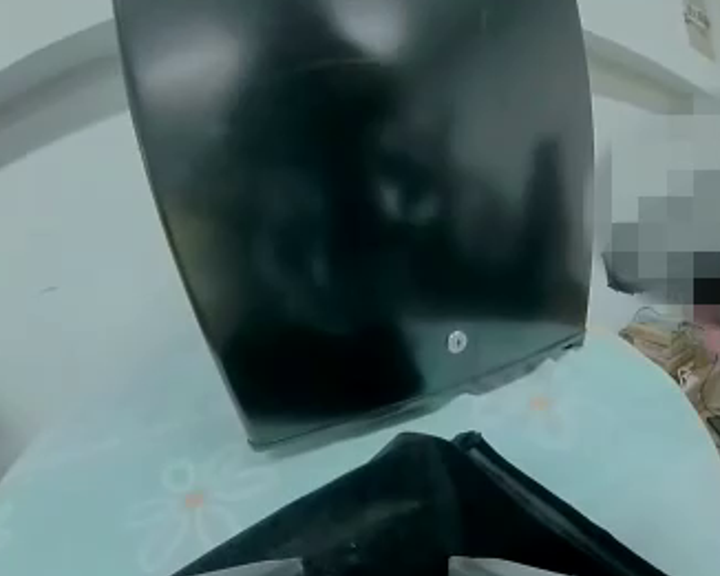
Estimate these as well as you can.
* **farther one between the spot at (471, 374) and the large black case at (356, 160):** the spot at (471, 374)
